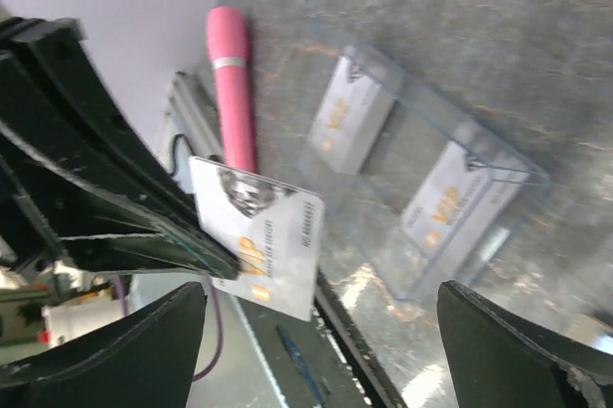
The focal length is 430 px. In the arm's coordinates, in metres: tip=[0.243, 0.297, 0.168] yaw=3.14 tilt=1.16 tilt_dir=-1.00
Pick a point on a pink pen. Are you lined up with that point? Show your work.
Pink pen: pixel (232, 84)
Going straight down, the gripper lands at: (535, 268)
Gap right in the image ≈ -0.334 m
Gap up in the image ≈ 0.195 m
Image right, in the arm's axes = (cos(yaw), sin(yaw)) = (cos(3.14), sin(3.14)) = (-1.000, 0.002)
Image up, in the arm's axes = (-sin(yaw), cos(yaw)) = (-0.002, -1.000)
Move = gap right × image right + gap up × image up = -0.334 × (-1.000, 0.002) + 0.195 × (-0.002, -1.000) = (0.334, -0.196) m
New position = tip + move = (0.243, 0.297) + (0.334, -0.196) = (0.577, 0.101) m
Length of the move = √(0.334² + (-0.196)²) = 0.387 m
Lined up (within 0.02 m)? 0.387 ≥ 0.02, so no
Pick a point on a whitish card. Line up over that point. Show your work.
Whitish card: pixel (350, 114)
Going straight down, the gripper lands at: (535, 268)
Gap right in the image ≈ -0.132 m
Gap up in the image ≈ 0.115 m
Image right, in the arm's axes = (cos(yaw), sin(yaw)) = (cos(3.14), sin(3.14)) = (-1.000, 0.002)
Image up, in the arm's axes = (-sin(yaw), cos(yaw)) = (-0.002, -1.000)
Move = gap right × image right + gap up × image up = -0.132 × (-1.000, 0.002) + 0.115 × (-0.002, -1.000) = (0.132, -0.115) m
New position = tip + move = (0.243, 0.297) + (0.132, -0.115) = (0.375, 0.182) m
Length of the move = √(0.132² + (-0.115)²) = 0.175 m
Lined up before moving (within 0.02 m)? 0.175 ≥ 0.02, so no
